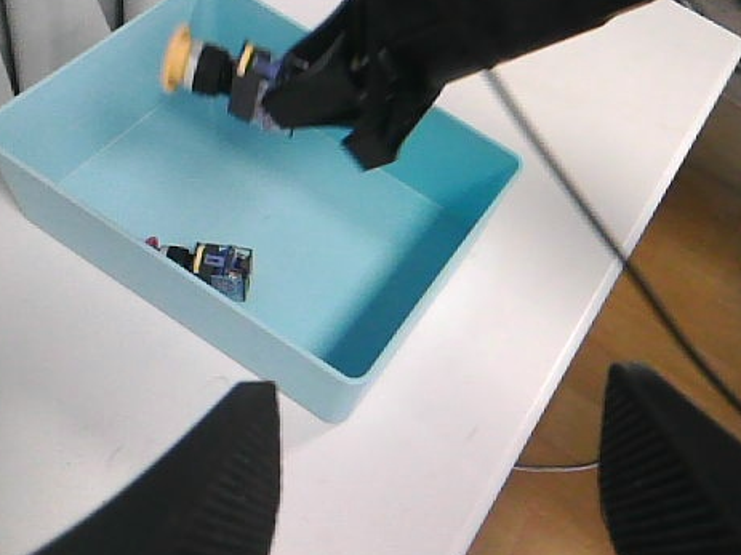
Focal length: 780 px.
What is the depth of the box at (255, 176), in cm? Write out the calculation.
Real span ≈ 31.6 cm
Endpoints: (79, 58), (431, 295)
Span in the image = √((431 − 79)² + (295 − 58)²) = 424 px
Depth = focal length × real span / span in the image = 780 × 31.6 / 424 = 58.1 cm
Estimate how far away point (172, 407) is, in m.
0.554
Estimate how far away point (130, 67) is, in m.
0.620
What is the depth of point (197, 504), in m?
0.072
